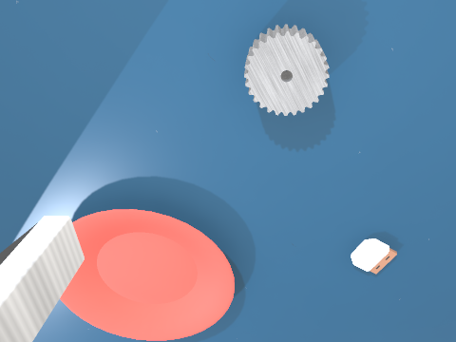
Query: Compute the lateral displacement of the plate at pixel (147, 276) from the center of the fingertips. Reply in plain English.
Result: Looks like 0.112 metres left.
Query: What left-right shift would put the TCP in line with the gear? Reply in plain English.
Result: From here, 0.002 metres right.
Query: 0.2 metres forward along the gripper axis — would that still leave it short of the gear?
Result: Nope
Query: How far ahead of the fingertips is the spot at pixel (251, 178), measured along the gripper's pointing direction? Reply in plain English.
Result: The spot at pixel (251, 178) is 0.163 metres ahead.
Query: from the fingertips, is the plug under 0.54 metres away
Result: Yep
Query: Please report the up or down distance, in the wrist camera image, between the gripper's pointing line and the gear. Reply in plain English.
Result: Go 0.012 metres up.
